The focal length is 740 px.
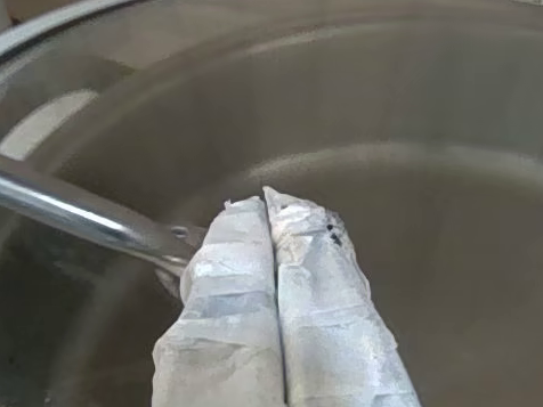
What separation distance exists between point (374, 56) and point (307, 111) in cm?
3.9

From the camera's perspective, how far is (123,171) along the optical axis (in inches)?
11.82

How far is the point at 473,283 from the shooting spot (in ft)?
1.037

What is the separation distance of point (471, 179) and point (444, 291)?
60mm

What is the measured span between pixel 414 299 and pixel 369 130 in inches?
3.48

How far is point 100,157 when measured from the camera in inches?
11.44

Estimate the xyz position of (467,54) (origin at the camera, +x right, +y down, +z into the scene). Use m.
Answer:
(0.087, -0.067, 0.345)

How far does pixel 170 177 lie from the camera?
32.3cm

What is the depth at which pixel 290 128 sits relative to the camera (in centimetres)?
35.4

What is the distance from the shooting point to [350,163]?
357 millimetres

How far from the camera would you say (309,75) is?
349mm

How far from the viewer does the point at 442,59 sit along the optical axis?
0.348m

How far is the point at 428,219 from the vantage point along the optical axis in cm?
33.8

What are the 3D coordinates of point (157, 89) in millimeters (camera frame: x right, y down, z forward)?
(-49, -48, 313)

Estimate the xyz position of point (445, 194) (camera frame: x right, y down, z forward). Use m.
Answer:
(0.078, -0.004, 0.344)
